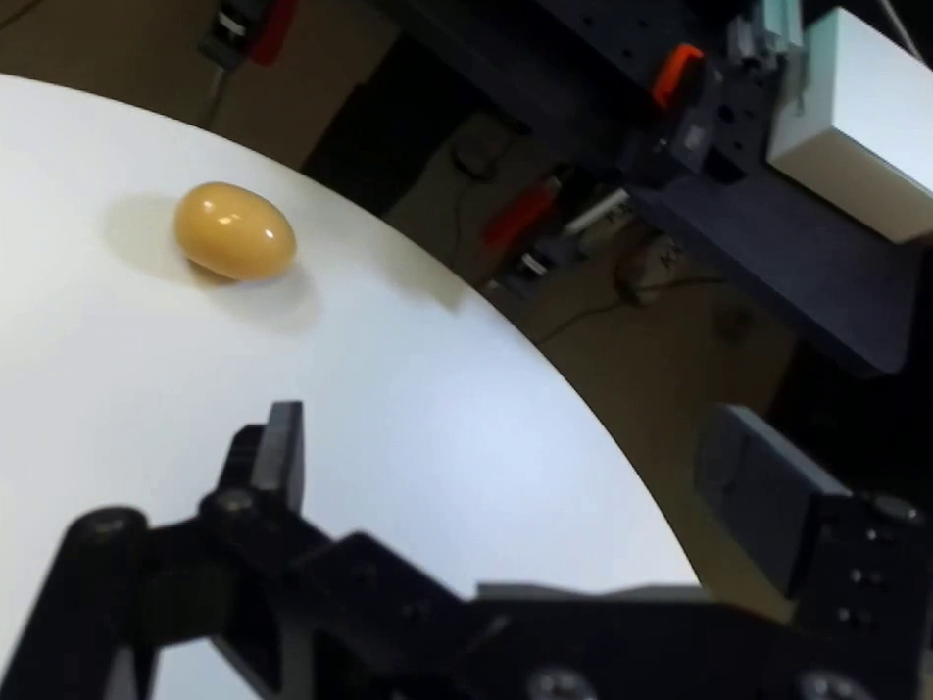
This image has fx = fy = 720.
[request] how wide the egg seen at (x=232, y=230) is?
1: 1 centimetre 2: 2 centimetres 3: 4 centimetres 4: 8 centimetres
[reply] 3: 4 centimetres
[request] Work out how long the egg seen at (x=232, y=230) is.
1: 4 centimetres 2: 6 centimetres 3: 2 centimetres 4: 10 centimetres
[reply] 2: 6 centimetres
